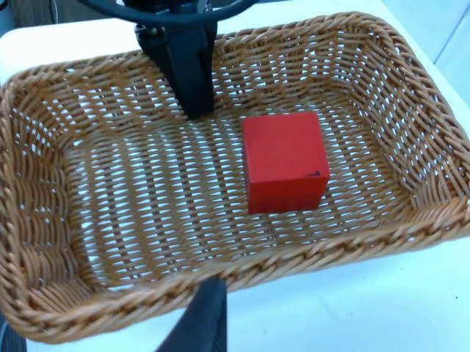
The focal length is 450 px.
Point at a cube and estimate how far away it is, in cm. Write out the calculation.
Position in the image: (285, 159)
Edges: (245, 166), (326, 159)
Apparent span = √((326 − 245)² + (166 − 159)²) = 81 px
Physical span ≈ 5.5 cm
Depth = focal length × physical span / apparent span = 450 × 5.5 / 81 = 30.6 cm
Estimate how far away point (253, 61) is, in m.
0.361
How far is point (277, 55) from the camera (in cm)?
36.2
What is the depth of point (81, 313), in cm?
22.9
